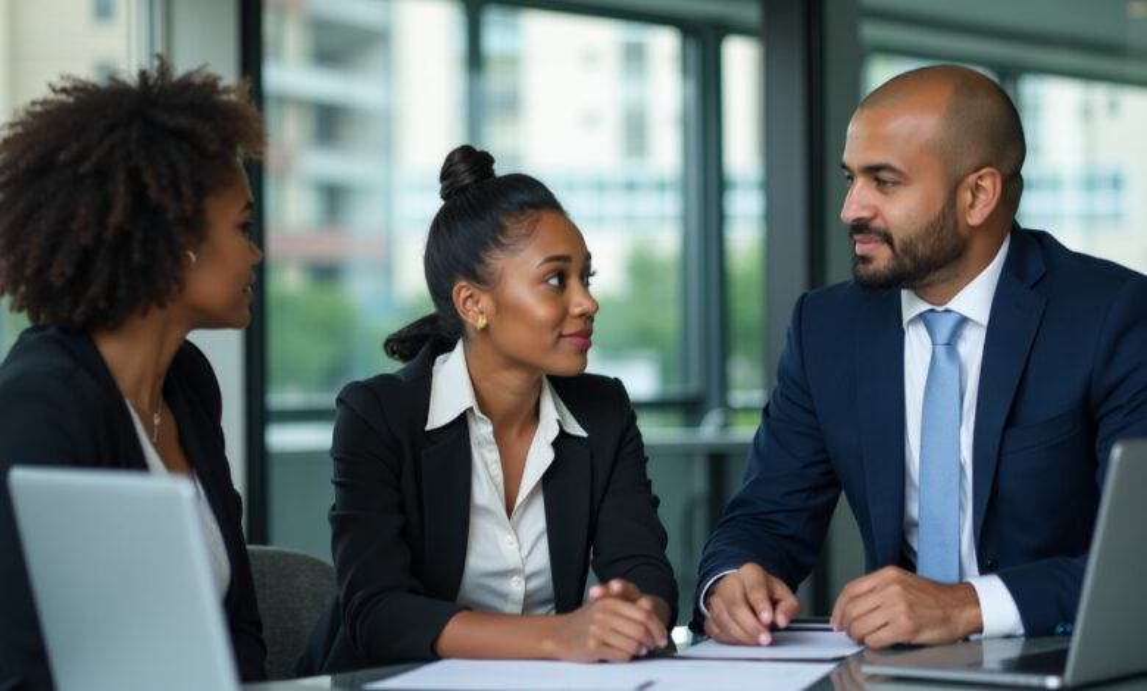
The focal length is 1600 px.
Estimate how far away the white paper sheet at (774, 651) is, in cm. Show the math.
Edge pixels: (677, 649), (861, 649)
Real size: about 23.7 cm
Size in the image = 861 - 677 = 184 px
Distance from the camera = focal length * real size / size in the image = 1600 * 23.7 / 184 = 206.1 cm
